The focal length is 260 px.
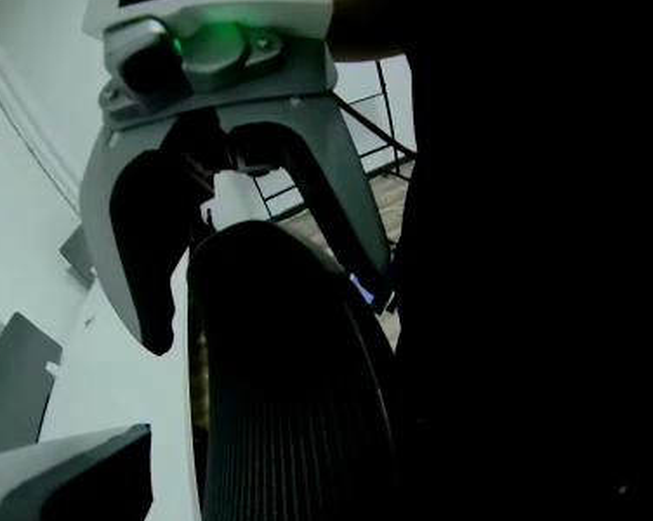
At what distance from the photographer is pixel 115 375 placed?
540mm

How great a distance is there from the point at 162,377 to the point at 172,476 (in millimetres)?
244

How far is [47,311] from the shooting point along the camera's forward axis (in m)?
0.734

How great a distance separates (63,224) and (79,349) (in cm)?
94.1

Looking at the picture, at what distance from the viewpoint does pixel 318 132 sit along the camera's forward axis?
127 mm

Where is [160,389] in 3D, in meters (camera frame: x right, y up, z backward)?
(-0.380, -0.293, -0.482)

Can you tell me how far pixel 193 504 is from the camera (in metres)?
0.287

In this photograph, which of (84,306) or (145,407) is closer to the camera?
(145,407)

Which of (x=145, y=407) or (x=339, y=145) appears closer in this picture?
(x=339, y=145)

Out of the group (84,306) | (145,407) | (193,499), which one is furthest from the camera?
(84,306)

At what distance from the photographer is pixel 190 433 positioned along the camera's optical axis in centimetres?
39.8

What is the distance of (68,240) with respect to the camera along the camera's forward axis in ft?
3.102

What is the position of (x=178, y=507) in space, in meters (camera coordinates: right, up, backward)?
(-0.245, -0.418, -0.281)

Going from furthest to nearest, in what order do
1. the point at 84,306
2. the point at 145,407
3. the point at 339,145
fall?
1. the point at 84,306
2. the point at 145,407
3. the point at 339,145

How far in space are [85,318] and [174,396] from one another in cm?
75.9

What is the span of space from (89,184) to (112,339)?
0.847 metres

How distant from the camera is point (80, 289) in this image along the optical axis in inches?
40.07

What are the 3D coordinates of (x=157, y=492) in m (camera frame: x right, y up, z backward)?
(-0.302, -0.419, -0.303)

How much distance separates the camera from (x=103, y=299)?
878 millimetres

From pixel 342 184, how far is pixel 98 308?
3.964 ft

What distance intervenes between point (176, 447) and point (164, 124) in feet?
1.763

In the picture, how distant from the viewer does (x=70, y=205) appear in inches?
48.56
